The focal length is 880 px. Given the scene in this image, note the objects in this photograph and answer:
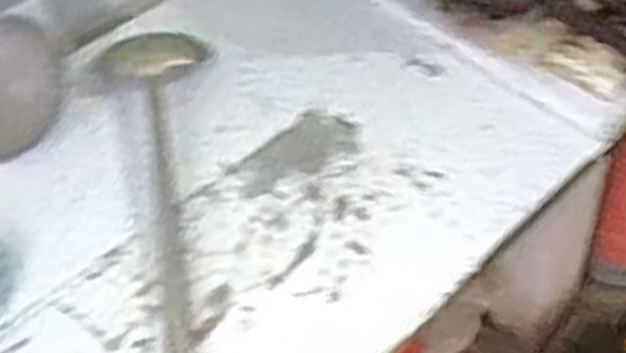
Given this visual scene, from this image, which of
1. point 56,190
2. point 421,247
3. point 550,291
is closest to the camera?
point 421,247

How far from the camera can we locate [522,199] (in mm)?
965

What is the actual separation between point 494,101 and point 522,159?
101 mm

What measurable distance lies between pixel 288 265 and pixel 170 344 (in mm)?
141

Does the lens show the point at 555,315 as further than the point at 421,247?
Yes

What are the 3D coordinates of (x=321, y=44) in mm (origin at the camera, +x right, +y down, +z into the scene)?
(14, -174, 1191)

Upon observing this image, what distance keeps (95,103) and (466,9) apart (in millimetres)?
486

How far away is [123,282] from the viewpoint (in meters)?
0.95

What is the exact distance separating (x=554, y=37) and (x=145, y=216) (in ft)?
1.77

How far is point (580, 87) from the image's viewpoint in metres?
1.05

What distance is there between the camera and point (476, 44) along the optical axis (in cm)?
114.0

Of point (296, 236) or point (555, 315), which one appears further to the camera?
point (555, 315)

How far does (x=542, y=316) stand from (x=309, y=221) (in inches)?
29.16

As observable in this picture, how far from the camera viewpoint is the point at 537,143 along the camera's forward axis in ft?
3.38

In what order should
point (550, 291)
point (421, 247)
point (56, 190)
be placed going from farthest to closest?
point (550, 291)
point (56, 190)
point (421, 247)

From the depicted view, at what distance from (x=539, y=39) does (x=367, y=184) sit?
1.011 ft

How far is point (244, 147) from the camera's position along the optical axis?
3.521 feet

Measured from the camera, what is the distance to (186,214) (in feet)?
3.28

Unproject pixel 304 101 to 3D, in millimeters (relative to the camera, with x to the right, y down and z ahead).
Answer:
(-7, -93, 1125)

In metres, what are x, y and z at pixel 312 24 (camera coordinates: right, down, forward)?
(0.002, -0.201, 1.202)

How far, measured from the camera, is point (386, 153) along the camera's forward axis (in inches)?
40.76

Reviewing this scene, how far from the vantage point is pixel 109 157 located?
1.05 metres

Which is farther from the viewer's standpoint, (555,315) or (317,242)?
(555,315)
